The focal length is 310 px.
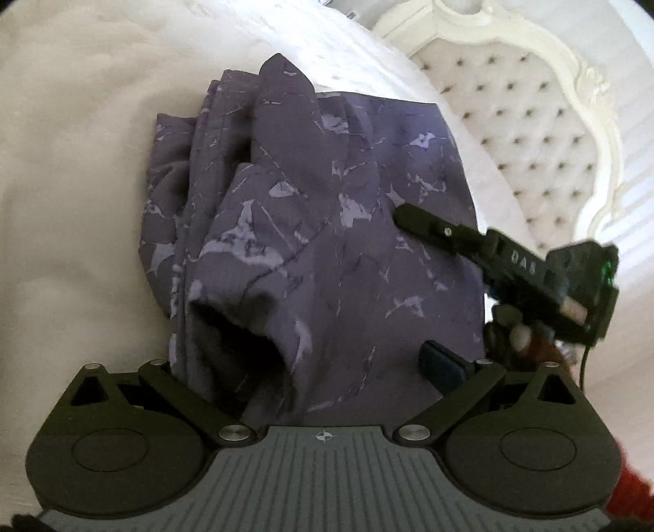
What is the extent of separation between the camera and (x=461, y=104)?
1.182 metres

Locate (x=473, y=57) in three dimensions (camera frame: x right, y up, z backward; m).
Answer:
(0.707, 1.037, -1.041)

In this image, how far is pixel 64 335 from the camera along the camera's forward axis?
96 mm

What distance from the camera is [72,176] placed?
0.113 metres

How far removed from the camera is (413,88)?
37.22 inches

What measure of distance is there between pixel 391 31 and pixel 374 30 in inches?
3.64

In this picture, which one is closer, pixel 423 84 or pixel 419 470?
pixel 419 470

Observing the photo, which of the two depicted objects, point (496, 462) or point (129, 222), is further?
point (129, 222)

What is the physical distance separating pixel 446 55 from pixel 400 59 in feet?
1.008

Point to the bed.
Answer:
(73, 204)

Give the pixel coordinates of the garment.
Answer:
[310, 228]

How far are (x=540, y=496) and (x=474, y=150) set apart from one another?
52.79 inches

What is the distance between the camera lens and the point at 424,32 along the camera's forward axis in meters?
1.092

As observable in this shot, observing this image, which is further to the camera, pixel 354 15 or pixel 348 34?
pixel 354 15

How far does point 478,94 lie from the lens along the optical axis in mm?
1119

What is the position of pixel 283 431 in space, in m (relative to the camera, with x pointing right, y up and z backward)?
(-0.009, -0.036, -0.064)

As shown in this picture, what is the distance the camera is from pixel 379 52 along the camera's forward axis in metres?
0.895

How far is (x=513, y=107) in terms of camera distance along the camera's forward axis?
1.055 meters

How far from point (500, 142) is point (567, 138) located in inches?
14.17
